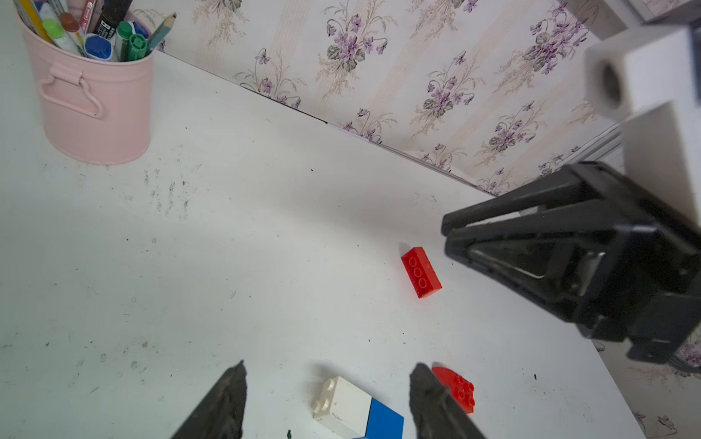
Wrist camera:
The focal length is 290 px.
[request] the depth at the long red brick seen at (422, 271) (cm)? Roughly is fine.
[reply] Roughly 44 cm from the viewpoint.
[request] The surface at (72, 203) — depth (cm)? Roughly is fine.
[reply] Roughly 25 cm.
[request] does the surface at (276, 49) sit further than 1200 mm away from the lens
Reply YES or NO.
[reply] NO.
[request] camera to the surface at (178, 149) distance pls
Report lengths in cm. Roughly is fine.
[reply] Depth: 35 cm.
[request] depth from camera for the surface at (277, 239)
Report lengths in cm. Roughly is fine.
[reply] I'd estimate 36 cm.
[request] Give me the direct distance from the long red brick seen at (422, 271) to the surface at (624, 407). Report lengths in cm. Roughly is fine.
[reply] About 49 cm.
